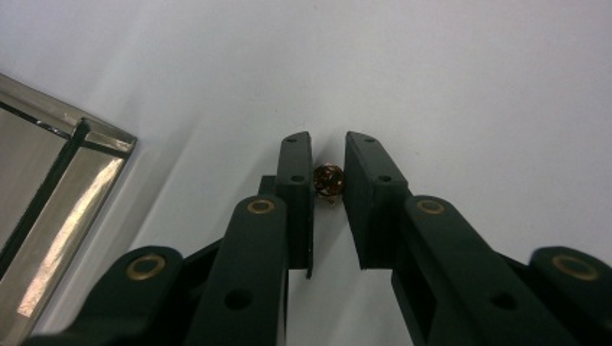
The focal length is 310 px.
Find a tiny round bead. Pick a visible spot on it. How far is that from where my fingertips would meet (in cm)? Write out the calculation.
Where the fingertips would meet: pixel (334, 178), depth ≈ 11.2 cm
Tiny round bead: pixel (329, 179), depth ≈ 10.2 cm
Forward = object depth - fingertip depth = 10.2 - 11.2 = -1.0 cm
Right of the fingertips ≈ -0.2 cm
Down from the fingertips ≈ 0.0 cm
Straight-line distance = sqrt(forward^2 + right^2 + down^2) = sqrt((-1.0)^2 + (-0.2)^2 + 0.0^2) = 1.0 cm
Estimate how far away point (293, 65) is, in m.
0.117
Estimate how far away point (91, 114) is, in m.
0.113
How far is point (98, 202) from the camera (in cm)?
10.5
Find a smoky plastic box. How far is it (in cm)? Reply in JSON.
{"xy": [44, 188], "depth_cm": 7.9}
